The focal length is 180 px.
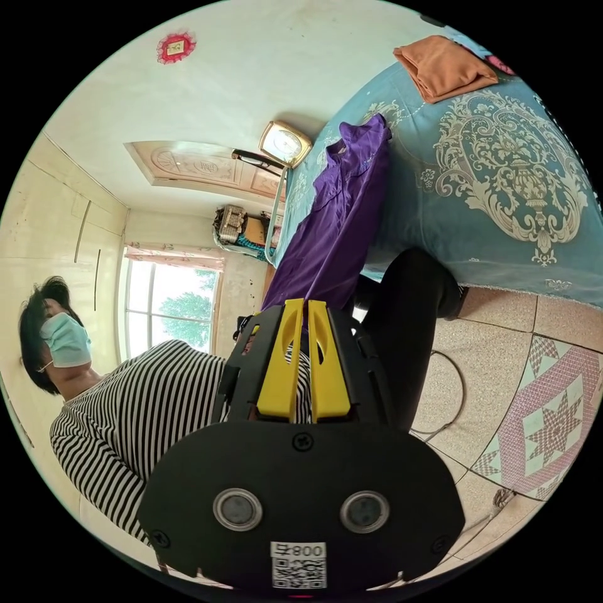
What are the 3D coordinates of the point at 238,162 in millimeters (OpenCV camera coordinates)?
(-739, -1591, 1504)

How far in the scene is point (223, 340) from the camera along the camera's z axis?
11.439ft

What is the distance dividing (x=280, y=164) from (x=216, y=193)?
1270 mm

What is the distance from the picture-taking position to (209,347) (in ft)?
11.35

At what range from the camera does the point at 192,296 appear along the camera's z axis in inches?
126.76

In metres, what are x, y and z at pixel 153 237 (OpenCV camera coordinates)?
(-2.921, -1.321, 2.512)

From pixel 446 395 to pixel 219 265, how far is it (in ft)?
12.07

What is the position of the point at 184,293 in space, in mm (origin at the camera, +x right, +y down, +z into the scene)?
(-2468, -261, 3152)

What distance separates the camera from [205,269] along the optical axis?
10.112 ft

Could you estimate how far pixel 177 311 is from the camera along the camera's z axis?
315.7 cm

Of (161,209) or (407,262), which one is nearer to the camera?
(407,262)

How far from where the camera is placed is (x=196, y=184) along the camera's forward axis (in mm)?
1881

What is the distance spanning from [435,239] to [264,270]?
11.567ft

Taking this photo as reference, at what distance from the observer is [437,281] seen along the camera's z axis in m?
0.34

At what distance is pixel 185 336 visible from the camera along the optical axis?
3308 millimetres

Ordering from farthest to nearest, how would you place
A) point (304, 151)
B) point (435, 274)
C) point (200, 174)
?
1. point (200, 174)
2. point (304, 151)
3. point (435, 274)

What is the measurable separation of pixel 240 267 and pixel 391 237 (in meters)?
3.38

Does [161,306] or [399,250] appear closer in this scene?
[399,250]

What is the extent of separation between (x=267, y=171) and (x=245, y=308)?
2.66 meters

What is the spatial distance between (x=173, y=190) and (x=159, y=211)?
1.10 m

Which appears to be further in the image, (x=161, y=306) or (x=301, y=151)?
(x=161, y=306)

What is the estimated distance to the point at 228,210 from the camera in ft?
7.85

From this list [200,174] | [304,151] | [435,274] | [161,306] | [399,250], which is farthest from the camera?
[161,306]
